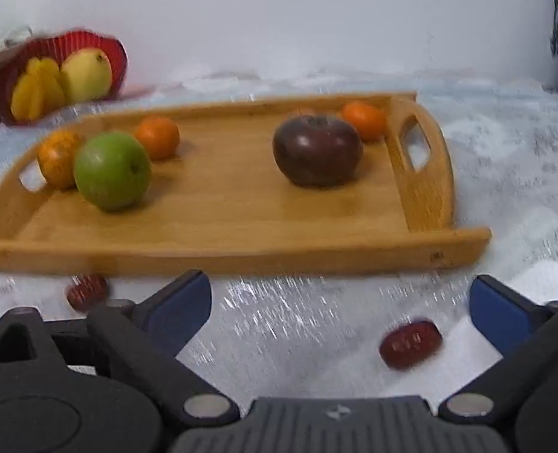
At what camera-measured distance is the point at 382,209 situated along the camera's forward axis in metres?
0.298

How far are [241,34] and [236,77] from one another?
0.079m

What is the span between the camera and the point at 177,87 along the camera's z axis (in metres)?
0.671

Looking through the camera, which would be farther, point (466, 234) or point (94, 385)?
point (466, 234)

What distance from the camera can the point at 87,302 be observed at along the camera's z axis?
0.851ft

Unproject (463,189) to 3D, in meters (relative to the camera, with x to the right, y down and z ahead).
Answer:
(0.140, -0.026, 0.322)

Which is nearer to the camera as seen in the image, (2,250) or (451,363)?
(451,363)

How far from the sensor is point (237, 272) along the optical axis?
261mm

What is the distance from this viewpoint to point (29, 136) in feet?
1.659

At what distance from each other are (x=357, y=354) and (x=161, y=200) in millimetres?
199

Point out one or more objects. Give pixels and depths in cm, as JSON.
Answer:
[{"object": "dark purple fruit", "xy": [316, 150], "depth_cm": 30.7}, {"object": "wooden tray", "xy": [224, 230], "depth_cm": 30.2}, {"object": "green apple", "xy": [111, 171], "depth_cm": 30.7}]

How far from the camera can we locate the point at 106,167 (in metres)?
0.306

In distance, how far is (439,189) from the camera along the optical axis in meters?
0.269

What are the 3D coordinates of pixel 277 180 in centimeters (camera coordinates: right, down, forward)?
(-0.2, -3.6, 34.9)

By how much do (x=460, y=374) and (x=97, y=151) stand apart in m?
0.276

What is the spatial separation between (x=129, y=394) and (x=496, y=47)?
0.788 metres

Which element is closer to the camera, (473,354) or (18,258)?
(473,354)

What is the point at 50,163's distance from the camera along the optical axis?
0.350 m
